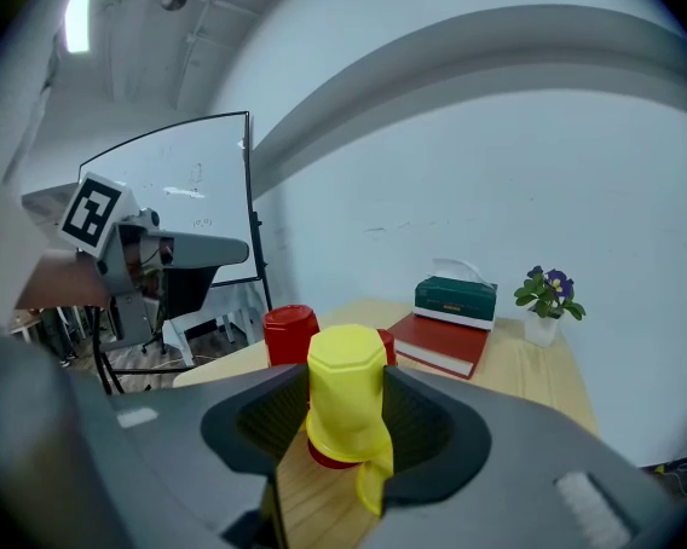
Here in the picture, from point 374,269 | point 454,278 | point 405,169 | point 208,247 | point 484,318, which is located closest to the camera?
point 208,247

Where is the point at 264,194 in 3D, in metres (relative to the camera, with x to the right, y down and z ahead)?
(-0.501, -0.508, 1.051)

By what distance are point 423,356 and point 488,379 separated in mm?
108

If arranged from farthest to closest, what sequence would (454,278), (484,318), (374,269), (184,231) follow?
(184,231) > (374,269) > (454,278) > (484,318)

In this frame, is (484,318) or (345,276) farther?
(345,276)

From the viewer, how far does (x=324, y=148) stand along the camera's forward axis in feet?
2.198

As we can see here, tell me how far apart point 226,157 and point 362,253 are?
805mm

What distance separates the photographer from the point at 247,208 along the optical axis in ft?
2.568

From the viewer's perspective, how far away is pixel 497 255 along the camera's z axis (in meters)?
0.374

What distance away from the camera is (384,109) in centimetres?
47.6

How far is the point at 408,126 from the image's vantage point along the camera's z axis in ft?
1.464

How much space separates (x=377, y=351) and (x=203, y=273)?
19.5cm

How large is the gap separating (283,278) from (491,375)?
1035 millimetres

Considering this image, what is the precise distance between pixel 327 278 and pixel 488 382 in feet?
2.229

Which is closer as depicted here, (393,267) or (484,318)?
(484,318)

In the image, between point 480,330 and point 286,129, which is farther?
point 286,129

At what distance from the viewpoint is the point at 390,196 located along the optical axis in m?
0.541

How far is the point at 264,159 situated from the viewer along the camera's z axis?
87.6cm

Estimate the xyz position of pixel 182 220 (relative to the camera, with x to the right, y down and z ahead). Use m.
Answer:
(-0.762, -0.255, 0.684)

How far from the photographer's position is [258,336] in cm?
139.8

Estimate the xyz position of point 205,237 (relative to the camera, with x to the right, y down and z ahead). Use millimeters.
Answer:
(-129, -35, 146)

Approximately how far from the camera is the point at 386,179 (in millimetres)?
536

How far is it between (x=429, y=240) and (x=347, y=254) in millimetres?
314
